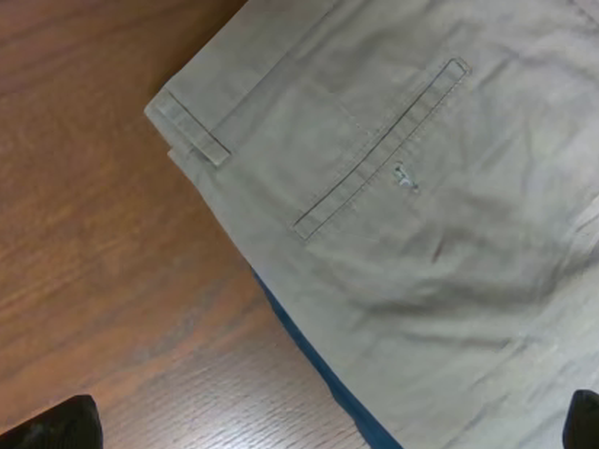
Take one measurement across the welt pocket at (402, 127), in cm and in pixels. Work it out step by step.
True size ≈ 13.7 cm
Edges: (300, 236), (464, 63)
Size in pixels = sqrt((464 - 300)^2 + (236 - 63)^2) = 238 px
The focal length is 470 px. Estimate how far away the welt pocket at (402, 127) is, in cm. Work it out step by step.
Depth = focal length * true size / size in pixels = 470 * 13.7 / 238 = 27.1 cm
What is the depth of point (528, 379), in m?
0.294
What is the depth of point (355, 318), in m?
0.277
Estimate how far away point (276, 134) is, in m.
0.266
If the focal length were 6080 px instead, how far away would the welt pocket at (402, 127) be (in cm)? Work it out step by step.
Depth = focal length * true size / size in pixels = 6080 * 13.7 / 238 = 350.0 cm
